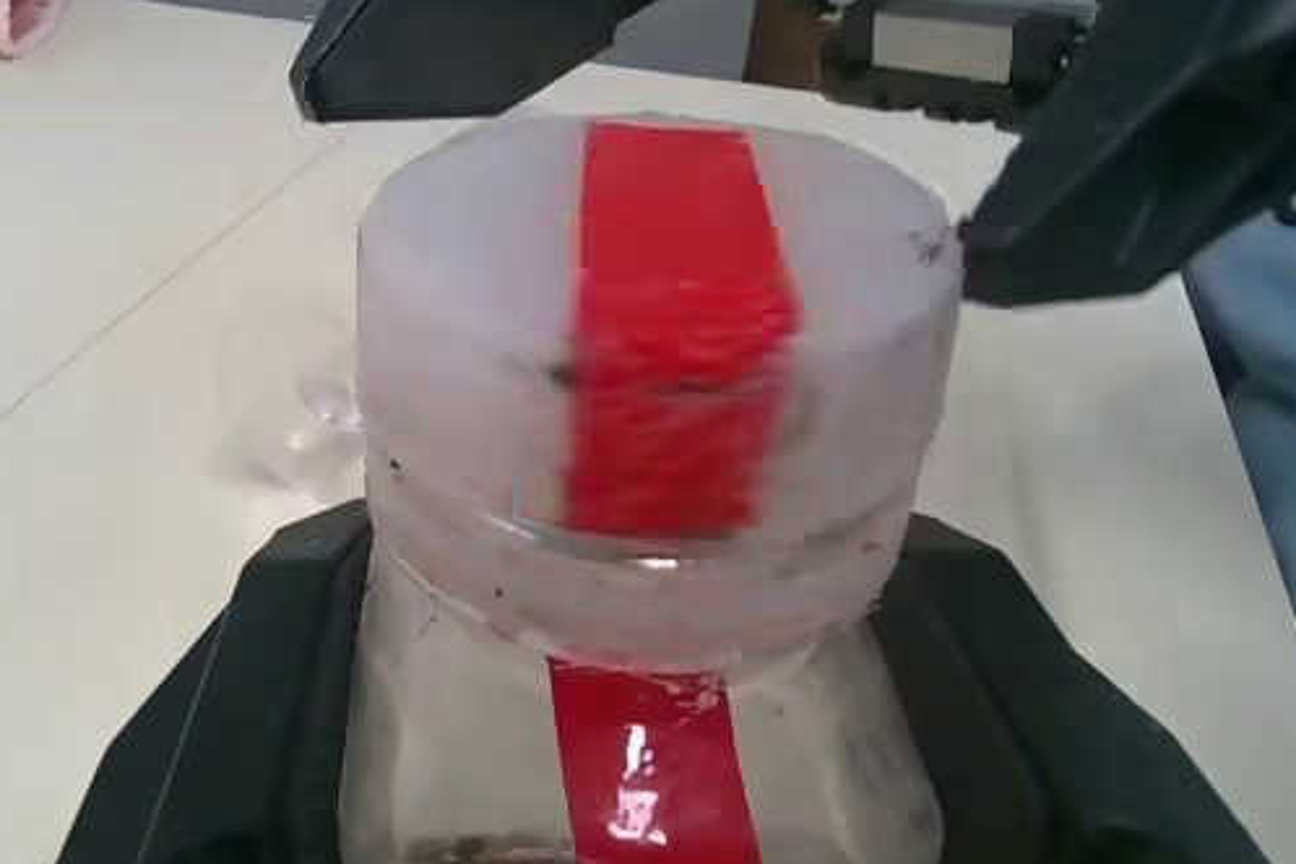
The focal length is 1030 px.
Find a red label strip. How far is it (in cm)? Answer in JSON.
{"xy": [688, 310], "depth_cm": 5.7}
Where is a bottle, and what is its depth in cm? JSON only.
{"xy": [644, 823], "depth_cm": 6.0}
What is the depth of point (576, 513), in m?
0.059
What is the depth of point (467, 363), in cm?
5.7
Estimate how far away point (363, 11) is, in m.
0.098
